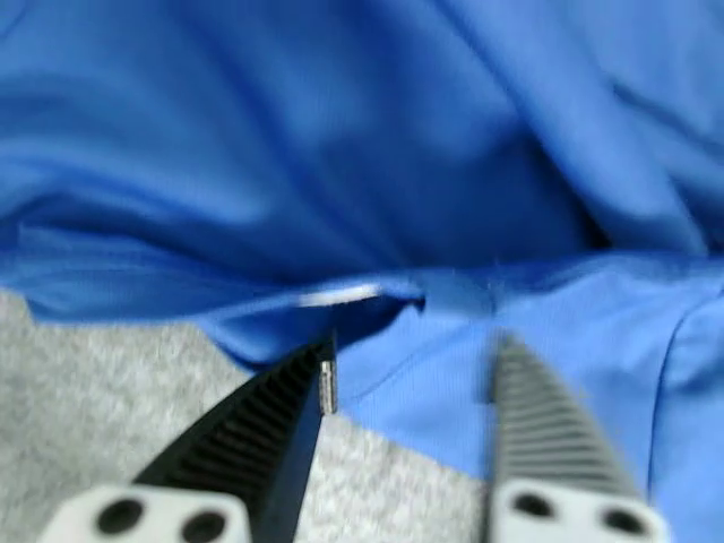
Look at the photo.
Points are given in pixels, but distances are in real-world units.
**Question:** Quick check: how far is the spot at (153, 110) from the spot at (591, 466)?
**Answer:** 5.4 inches

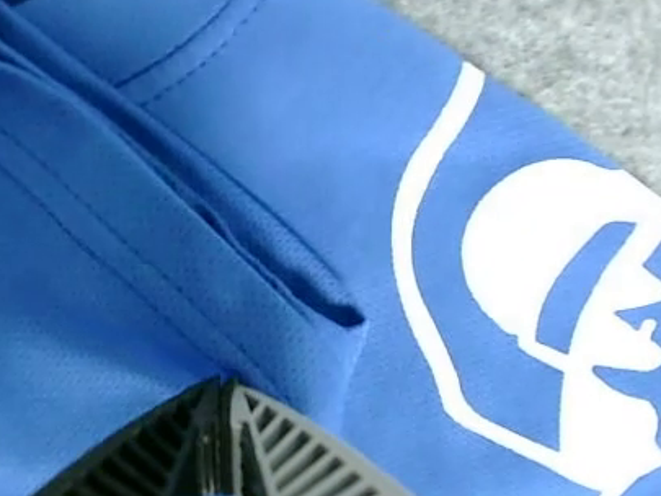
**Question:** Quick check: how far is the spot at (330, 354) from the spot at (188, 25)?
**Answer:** 2.6 inches

